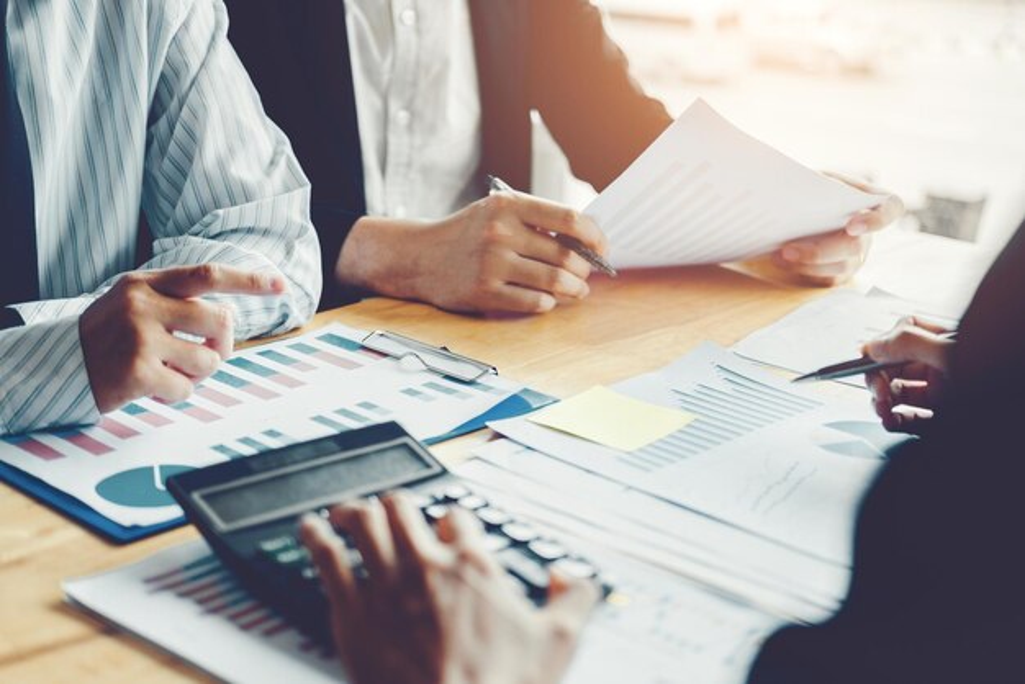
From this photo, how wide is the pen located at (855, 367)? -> Close to 9 mm.
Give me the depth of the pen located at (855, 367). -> It's about 974 mm away.
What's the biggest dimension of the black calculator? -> Around 195 mm long.
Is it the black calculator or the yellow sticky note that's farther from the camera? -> It would be the yellow sticky note.
